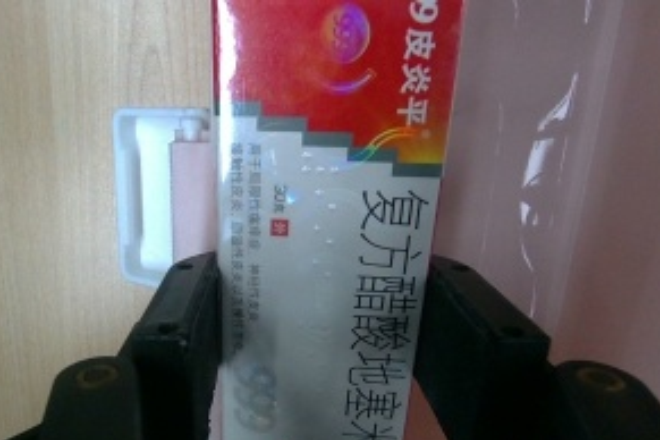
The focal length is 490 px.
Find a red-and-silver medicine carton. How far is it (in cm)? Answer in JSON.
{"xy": [336, 69], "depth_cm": 8.1}
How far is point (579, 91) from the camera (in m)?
0.211
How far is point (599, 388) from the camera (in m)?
0.066
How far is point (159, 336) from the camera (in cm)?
7.3
